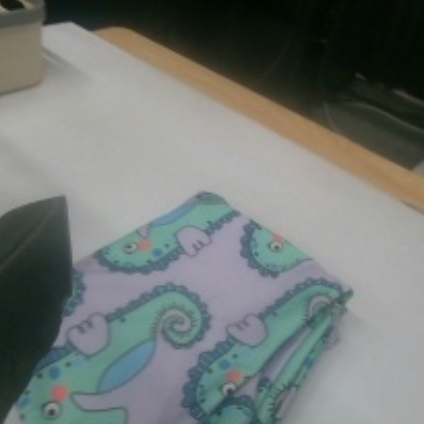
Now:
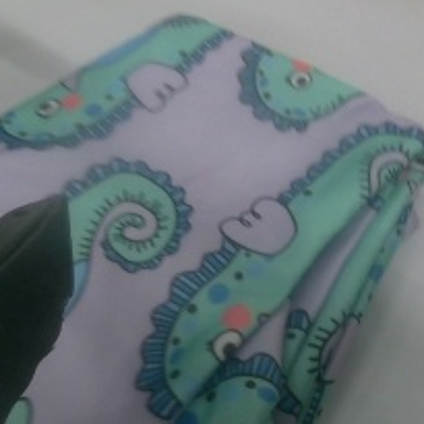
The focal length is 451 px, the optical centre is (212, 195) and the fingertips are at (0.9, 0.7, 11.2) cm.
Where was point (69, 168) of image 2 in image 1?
[143, 286]
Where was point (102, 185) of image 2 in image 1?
[161, 297]
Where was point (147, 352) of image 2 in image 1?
[186, 390]
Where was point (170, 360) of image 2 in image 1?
[199, 395]
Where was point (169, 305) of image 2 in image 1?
[197, 368]
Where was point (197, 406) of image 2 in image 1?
[212, 417]
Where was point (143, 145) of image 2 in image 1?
[185, 277]
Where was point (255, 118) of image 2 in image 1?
[248, 267]
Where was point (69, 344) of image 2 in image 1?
[144, 383]
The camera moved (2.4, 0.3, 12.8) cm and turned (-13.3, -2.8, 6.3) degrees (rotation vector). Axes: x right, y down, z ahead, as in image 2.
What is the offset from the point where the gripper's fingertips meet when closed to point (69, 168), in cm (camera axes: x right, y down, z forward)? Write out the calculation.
Match in image 1: (143, 286)
Lens distortion: small
Without the rotation = (143, 286) rotated by (13.3, 2.8, -6.3) degrees = (171, 186)
Shift in x = 171 - 69 = 102 px
Pixels from centre = 171 - 212 = -41 px
Depth = (focal length * move right - pixels from centre * move ahead) / shift = (451 * 2.4 - (-41) * 12.8) / 102 = (1082.4 - (-524.8)) / 102 = 1607.2 / 102 = 15.8 cm
Right of the camera = (x - centre x) * depth / focal length = (69 - 212) * 15.8 / 451 = -5.0 cm
Down from the camera = (y - centre y) * depth / focal length = (168 - 195) * 15.8 / 451 = -0.9 cm
From the fingertips = (right, down, depth) - fingertips = (-5.0, -0.9, 15.8) - (0.9, 0.7, 11.2) = (-5.9, -1.6, 4.6) cm
Between the fingers? no
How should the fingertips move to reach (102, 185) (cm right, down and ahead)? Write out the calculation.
Match in image 1: (161, 297)
Lens distortion: small
Without the rotation = (161, 297) rotated by (13.3, 2.8, -6.3) degrees = (190, 194)
Shift in x = 190 - 102 = 88 px
Pixels from centre = 190 - 212 = -22 px
Depth = (focal length * move right - pixels from centre * move ahead) / shift = (451 * 2.4 - (-22) * 12.8) / 88 = (1082.4 - (-281.6)) / 88 = 1364 / 88 = 15.5 cm
Right of the camera = (x - centre x) * depth / focal length = (102 - 212) * 15.5 / 451 = -3.8 cm
Down from the camera = (y - centre y) * depth / focal length = (185 - 195) * 15.5 / 451 = -0.3 cm
From the fingertips = (right, down, depth) - fingertips = (-3.8, -0.3, 15.5) - (0.9, 0.7, 11.2) = (-4.7, -1.0, 4.3) cm
Between the fingers? no
